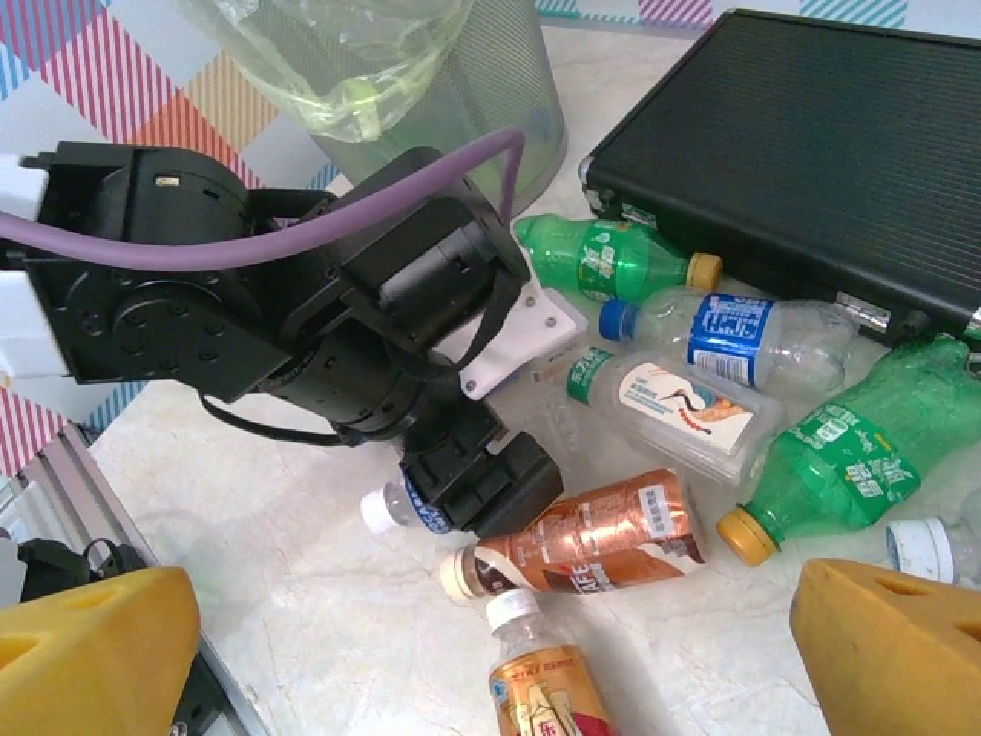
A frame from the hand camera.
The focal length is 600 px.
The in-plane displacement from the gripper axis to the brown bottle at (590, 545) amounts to 0.058 m right and 0.163 m down.
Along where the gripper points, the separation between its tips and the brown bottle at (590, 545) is 0.190 m.
